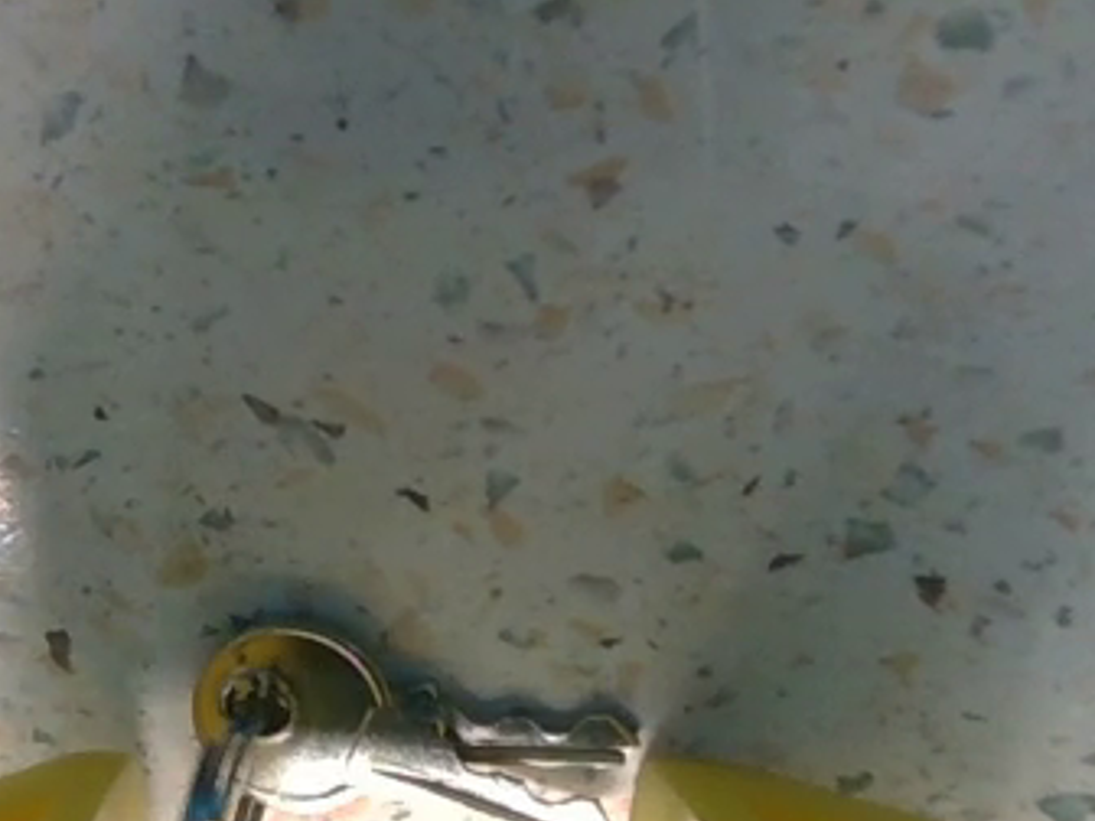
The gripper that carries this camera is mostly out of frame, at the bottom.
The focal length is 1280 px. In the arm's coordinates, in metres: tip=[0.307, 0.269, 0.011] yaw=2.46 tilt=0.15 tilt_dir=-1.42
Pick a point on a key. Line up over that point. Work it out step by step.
Key: pixel (454, 750)
Spot straight below the gripper: (396, 805)
Error right in the image ≈ 0.004 m
Error up in the image ≈ 0.006 m
Image right, in the arm's axes = (cos(yaw), sin(yaw)) = (cos(2.46), sin(2.46)) = (-0.777, 0.630)
Image up, in the arm's axes = (-sin(yaw), cos(yaw)) = (-0.630, -0.777)
Move = error right × image right + error up × image up = 0.004 × (-0.777, 0.630) + 0.006 × (-0.630, -0.777) = (-0.007, -0.002) m
Target = tip + move = (0.307, 0.269) + (-0.007, -0.002) = (0.300, 0.267) m
Length of the move = √((-0.007)² + (-0.002)²) = 0.007 m
Lined up before the move (within 0.02 m)? 0.007 < 0.02, so yes
